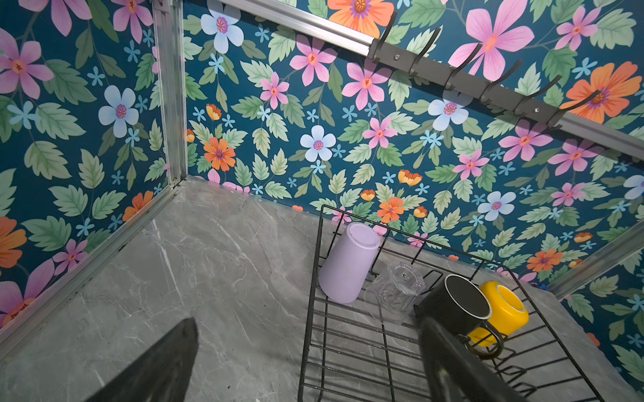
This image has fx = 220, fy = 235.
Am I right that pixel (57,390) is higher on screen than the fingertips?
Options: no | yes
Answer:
no
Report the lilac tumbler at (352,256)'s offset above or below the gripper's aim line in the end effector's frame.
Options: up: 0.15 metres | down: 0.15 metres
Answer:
down: 0.15 metres
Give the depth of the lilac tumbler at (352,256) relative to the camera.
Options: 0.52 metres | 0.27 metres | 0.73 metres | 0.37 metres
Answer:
0.37 metres
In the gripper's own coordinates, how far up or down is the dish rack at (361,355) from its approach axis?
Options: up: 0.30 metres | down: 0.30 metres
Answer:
down: 0.30 metres
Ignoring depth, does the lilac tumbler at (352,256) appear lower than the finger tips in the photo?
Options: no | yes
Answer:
no
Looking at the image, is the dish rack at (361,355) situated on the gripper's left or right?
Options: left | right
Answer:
right
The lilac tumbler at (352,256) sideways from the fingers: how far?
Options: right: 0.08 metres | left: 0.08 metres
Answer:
right: 0.08 metres
